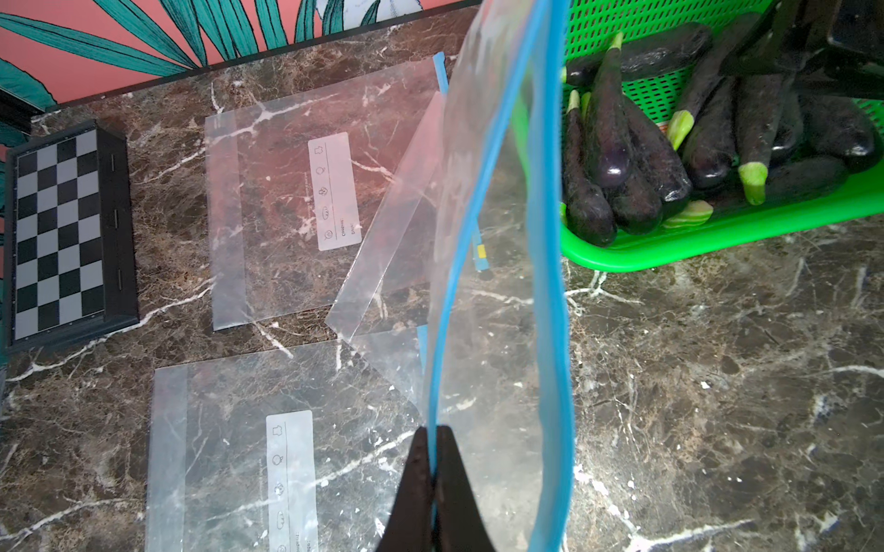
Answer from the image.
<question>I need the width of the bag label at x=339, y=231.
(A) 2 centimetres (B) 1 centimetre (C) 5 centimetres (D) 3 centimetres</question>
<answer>(C)</answer>
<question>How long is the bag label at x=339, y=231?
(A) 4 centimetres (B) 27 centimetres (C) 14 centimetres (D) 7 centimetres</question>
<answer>(C)</answer>
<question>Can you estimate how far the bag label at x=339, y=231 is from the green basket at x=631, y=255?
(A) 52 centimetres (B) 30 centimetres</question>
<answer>(B)</answer>
